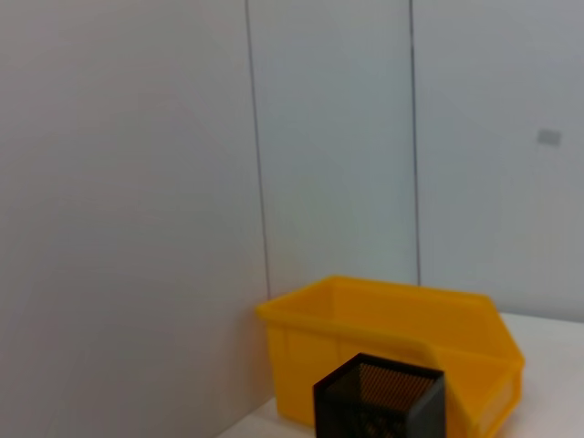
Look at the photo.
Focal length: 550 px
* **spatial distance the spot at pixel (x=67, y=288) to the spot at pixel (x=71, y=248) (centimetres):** 3
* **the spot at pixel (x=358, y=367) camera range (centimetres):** 45
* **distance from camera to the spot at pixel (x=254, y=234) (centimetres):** 60
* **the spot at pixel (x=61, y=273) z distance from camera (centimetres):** 42
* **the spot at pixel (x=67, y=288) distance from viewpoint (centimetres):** 42
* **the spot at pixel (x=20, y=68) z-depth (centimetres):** 39
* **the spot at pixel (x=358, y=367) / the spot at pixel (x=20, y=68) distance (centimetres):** 34
